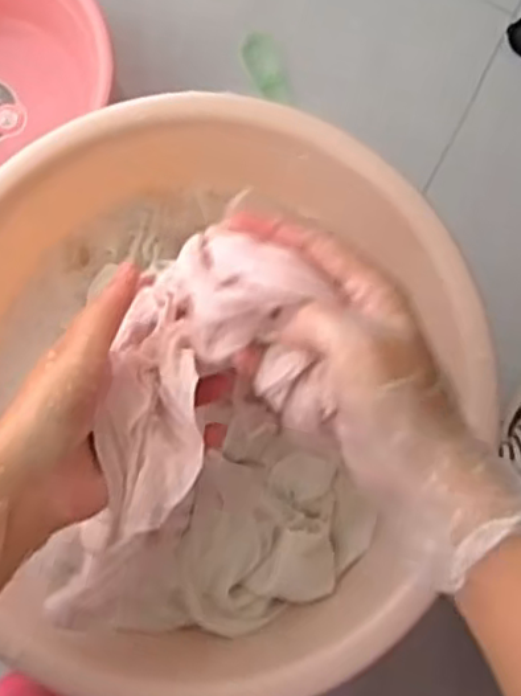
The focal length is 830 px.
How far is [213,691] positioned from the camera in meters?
0.46

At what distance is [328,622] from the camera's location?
0.50m

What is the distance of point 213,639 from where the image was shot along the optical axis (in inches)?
19.79

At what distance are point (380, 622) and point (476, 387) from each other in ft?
0.42

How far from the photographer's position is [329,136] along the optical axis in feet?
1.58

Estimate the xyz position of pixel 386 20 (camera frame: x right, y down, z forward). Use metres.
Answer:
(0.144, -0.368, 0.891)

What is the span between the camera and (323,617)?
0.51m

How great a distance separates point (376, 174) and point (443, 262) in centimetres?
6.3

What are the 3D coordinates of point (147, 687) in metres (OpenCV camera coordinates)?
(-0.057, 0.164, 0.461)

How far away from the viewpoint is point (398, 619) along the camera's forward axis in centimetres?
45.6

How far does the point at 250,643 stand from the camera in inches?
19.66

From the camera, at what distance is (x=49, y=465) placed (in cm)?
38.0

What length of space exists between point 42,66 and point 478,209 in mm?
503

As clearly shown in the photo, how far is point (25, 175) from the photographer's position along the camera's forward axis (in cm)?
47.2

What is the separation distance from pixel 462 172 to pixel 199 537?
531 millimetres

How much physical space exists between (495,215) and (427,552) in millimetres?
590

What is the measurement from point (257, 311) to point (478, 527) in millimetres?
127

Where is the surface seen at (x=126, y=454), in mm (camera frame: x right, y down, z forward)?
(-64, 48, 414)
